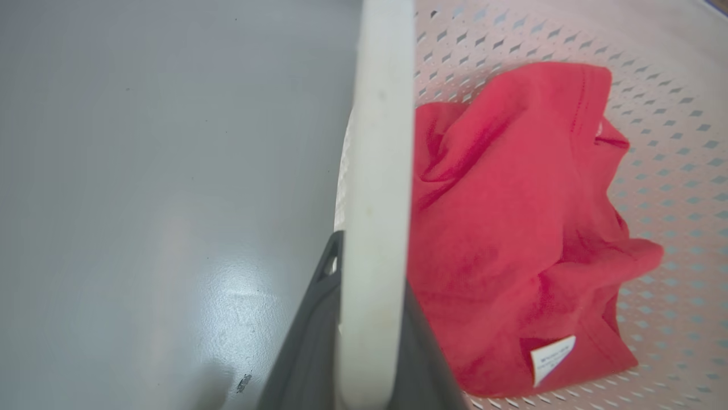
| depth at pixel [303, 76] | 8.3 inches |
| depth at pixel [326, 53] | 8.5 inches |
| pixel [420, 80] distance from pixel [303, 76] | 3.7 inches |
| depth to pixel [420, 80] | 6.7 inches |
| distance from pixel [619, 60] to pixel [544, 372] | 7.2 inches |
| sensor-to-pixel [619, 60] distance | 6.1 inches |
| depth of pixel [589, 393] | 6.5 inches |
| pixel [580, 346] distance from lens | 6.7 inches |
